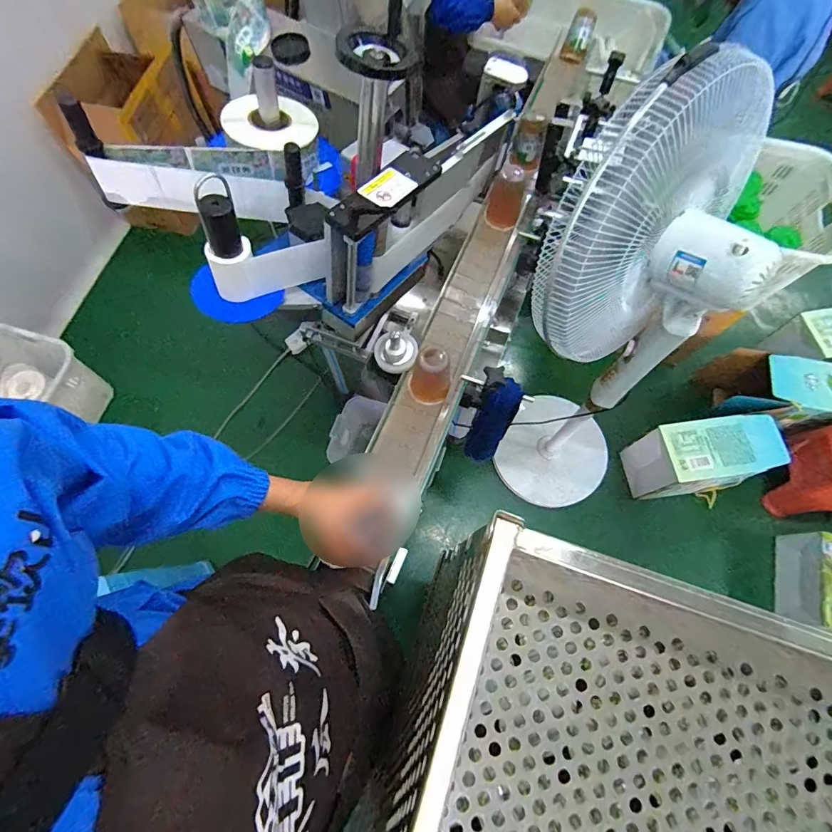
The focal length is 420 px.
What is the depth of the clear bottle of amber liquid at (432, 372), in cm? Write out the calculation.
Opposite edges: (429, 347), (429, 405)
Physical size ~ 11.1 cm
Size in pixels = 405 - 347 = 58 px
Distance from the camera = focal length * physical size / size in pixels = 420 * 11.1 / 58 = 80.4 cm
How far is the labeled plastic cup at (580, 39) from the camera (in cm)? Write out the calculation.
Opposite edges: (589, 8), (568, 62)
Physical size ~ 16.4 cm
Size in pixels = sqrt((589 - 568)**2 + (62 - 8)**2) = 58 px
Distance from the camera = focal length * physical size / size in pixels = 420 * 16.4 / 58 = 118.8 cm
